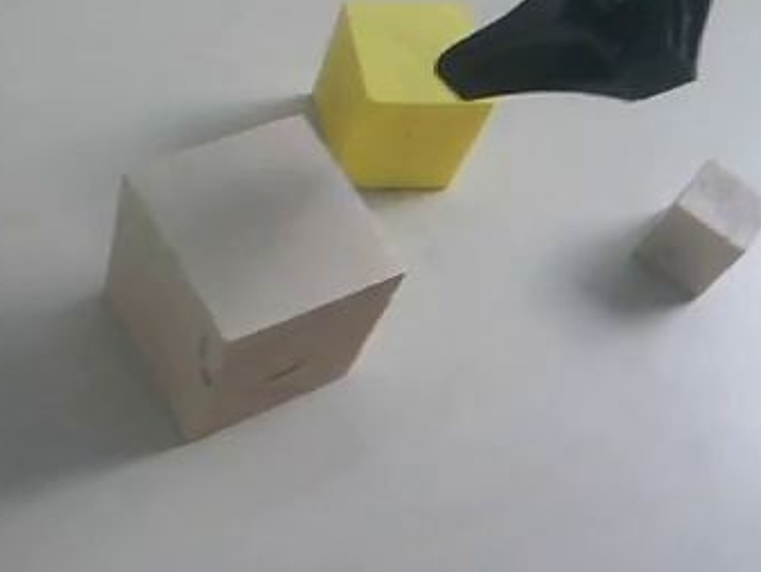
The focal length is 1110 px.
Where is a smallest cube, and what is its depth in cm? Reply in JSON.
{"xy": [716, 218], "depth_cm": 51.2}
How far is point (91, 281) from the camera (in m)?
0.471
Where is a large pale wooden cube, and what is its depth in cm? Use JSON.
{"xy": [256, 274], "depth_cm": 39.3}
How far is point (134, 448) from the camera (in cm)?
43.8
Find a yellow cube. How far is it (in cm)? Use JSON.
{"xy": [396, 127], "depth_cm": 49.0}
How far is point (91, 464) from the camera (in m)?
0.430
